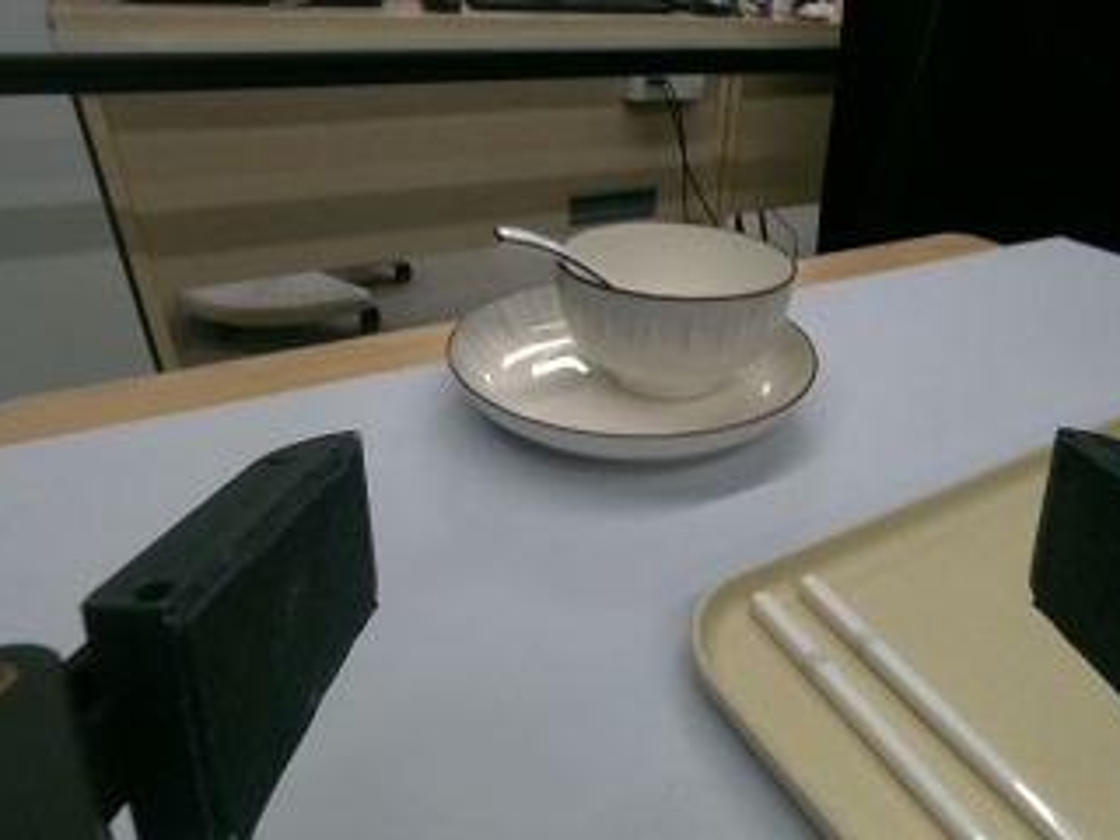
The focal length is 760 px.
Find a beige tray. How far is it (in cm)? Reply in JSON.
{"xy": [925, 568], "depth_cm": 28.0}
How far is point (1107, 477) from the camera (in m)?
0.082
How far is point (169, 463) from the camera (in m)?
0.328
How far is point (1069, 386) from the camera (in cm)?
41.6
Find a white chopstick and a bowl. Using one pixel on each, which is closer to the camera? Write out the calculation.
White chopstick: pixel (971, 747), depth ≈ 21.2 cm
Bowl: pixel (684, 320), depth ≈ 32.0 cm
Compare the depths: 21.2 < 32.0
Closer to the camera: white chopstick
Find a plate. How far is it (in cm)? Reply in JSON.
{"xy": [540, 390], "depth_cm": 38.1}
